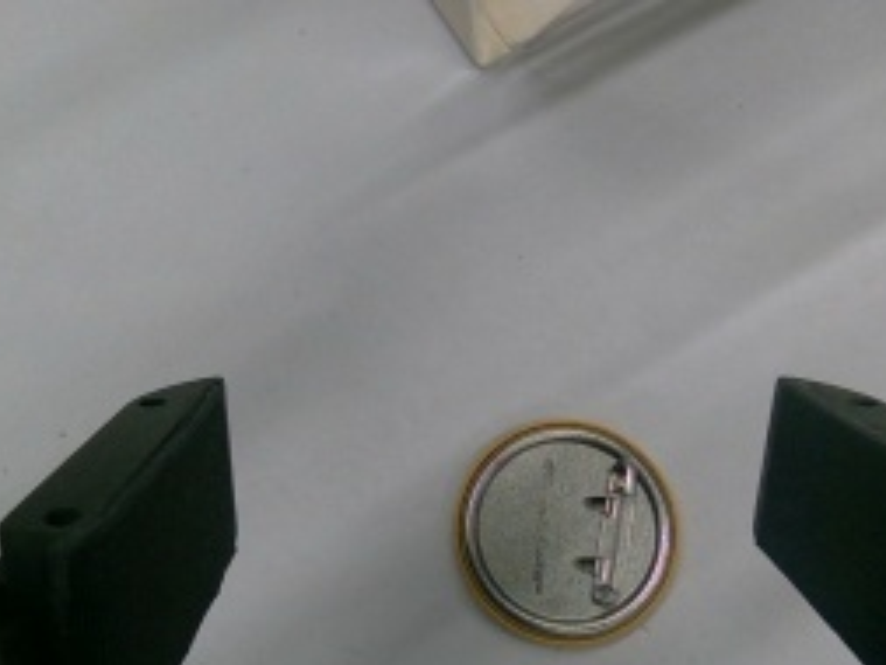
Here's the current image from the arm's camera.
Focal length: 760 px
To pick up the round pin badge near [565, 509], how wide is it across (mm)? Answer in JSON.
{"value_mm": 43}
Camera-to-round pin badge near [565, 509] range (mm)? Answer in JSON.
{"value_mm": 153}
